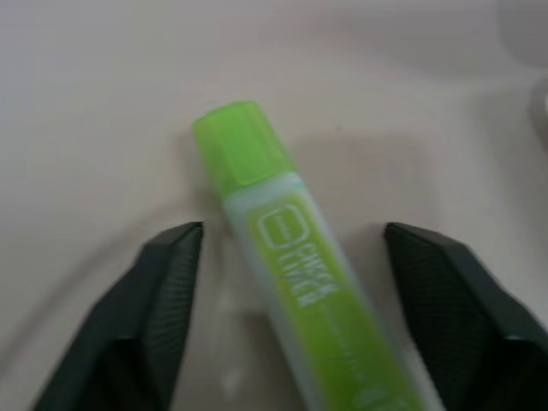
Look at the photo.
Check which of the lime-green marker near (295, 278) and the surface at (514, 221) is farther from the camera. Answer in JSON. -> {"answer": "surface at (514, 221)"}
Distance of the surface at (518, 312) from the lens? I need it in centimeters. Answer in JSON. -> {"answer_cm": 6}
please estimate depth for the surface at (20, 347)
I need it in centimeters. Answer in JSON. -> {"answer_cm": 9}
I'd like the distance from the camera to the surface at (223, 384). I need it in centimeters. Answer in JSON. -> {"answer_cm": 9}
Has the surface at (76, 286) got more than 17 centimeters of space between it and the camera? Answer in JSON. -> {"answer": false}
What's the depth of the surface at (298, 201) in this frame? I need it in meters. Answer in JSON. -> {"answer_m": 0.09}
